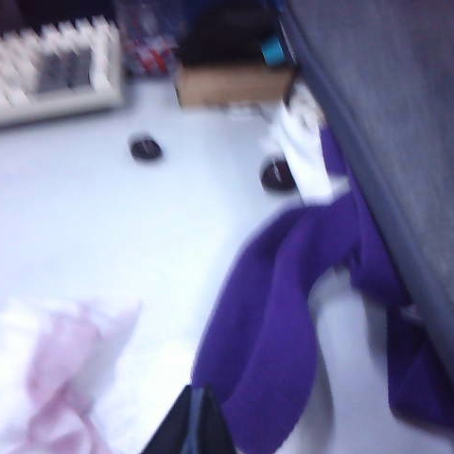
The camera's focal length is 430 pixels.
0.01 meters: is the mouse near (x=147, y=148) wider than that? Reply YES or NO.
YES
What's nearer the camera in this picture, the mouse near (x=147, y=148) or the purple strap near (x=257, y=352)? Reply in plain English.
The purple strap is nearer the lens.
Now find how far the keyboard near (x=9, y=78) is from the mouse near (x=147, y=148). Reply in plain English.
They're about 0.196 meters apart.
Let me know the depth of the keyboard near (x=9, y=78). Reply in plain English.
0.454 meters or so.
